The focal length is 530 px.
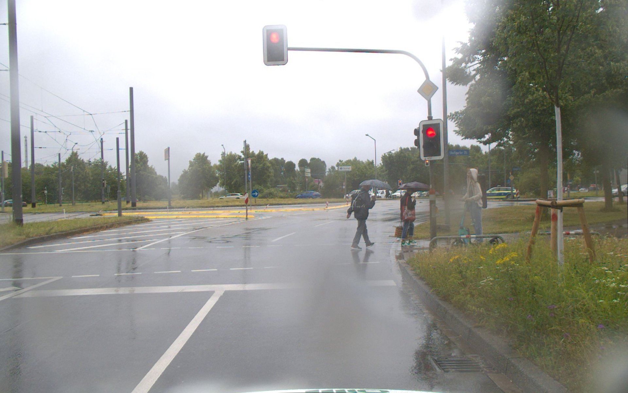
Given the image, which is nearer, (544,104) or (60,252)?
(60,252)

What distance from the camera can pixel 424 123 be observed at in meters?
13.7

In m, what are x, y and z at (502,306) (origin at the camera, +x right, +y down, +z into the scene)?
(1.75, 1.03, 5.06)

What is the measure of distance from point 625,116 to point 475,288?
24812 mm

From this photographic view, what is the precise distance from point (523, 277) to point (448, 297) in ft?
5.73

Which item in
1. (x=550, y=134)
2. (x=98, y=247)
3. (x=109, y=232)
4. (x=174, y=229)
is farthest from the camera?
(x=550, y=134)

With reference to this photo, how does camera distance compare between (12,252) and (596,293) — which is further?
(12,252)

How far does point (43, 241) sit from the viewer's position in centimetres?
1489

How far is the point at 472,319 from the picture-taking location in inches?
226

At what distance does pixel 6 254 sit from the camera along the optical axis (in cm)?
1263

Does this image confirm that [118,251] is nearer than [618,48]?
No

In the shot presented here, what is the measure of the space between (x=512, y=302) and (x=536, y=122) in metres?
18.3

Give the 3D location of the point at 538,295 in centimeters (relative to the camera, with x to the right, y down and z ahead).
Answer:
(212, 94, 512)

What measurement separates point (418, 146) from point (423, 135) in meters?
0.43

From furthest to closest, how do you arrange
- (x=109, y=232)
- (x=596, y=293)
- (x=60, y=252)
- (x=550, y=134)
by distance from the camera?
(x=550, y=134)
(x=109, y=232)
(x=60, y=252)
(x=596, y=293)

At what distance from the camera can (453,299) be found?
22.0 ft

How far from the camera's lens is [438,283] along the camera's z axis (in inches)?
291

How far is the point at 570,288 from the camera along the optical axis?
482cm

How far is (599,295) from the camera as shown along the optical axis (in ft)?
15.5

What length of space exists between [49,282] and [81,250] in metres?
5.00

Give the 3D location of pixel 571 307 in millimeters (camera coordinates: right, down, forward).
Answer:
(2276, 979, 4756)

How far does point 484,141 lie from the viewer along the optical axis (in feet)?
81.5

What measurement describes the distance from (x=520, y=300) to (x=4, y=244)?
42.4 feet
